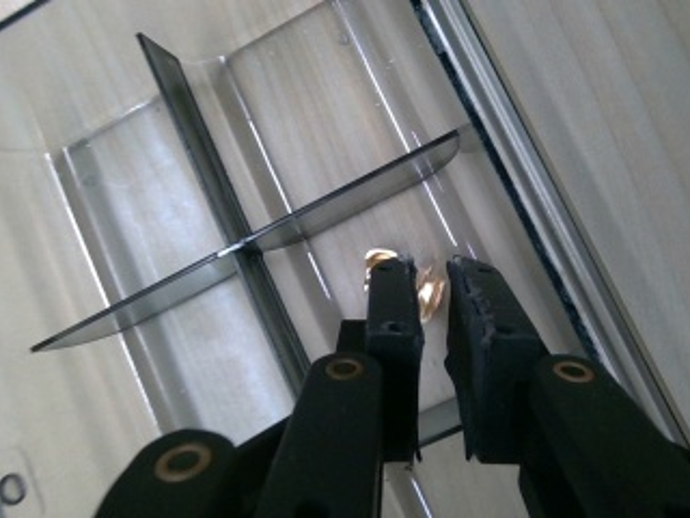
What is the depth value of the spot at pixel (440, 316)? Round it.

I'd say 11 centimeters.

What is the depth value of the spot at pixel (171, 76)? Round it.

I'd say 13 centimeters.

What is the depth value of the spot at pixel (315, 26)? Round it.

I'd say 14 centimeters.

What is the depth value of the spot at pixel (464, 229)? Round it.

I'd say 13 centimeters.

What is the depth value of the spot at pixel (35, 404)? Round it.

I'd say 16 centimeters.

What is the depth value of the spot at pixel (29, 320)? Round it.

I'd say 16 centimeters.

